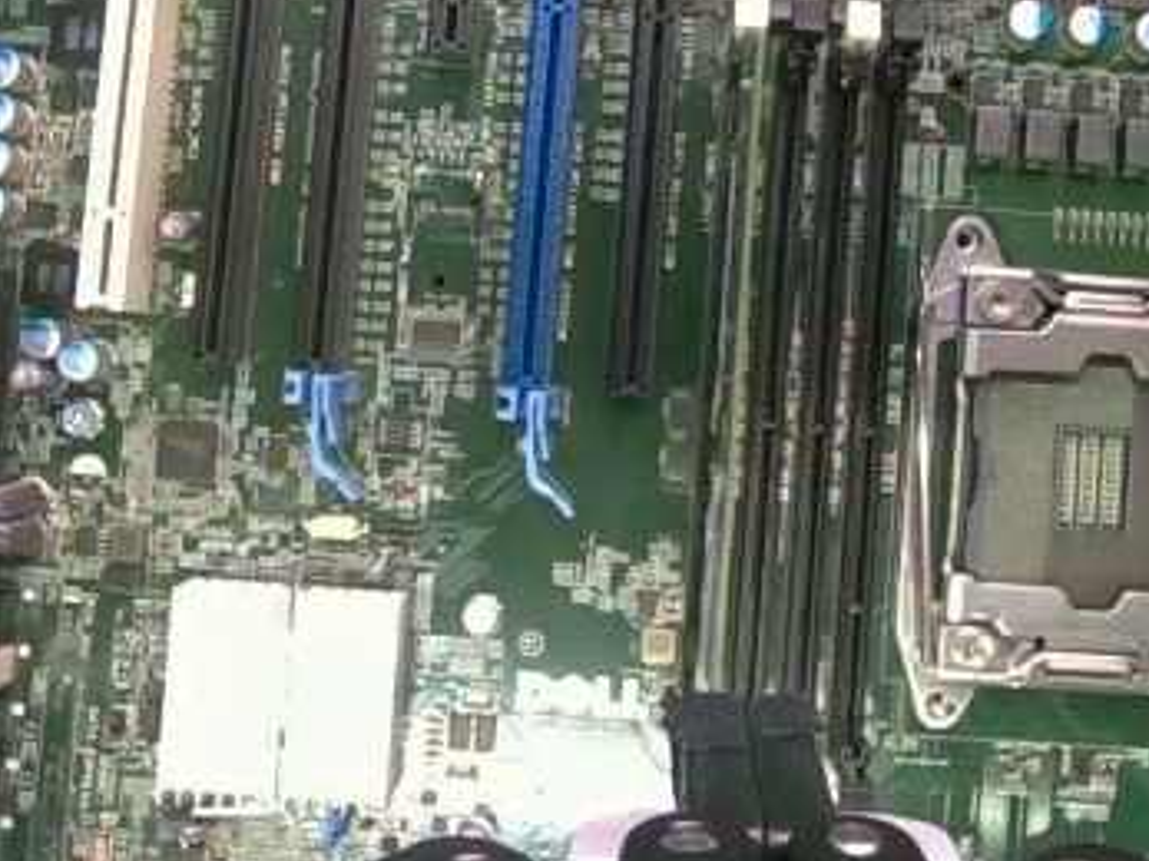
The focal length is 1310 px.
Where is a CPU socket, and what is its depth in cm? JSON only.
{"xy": [1091, 544], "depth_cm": 26.3}
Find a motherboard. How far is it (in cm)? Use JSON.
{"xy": [620, 236], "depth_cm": 26.3}
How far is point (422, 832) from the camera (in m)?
0.257
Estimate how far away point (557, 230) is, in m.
0.262
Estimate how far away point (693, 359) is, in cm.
26.5
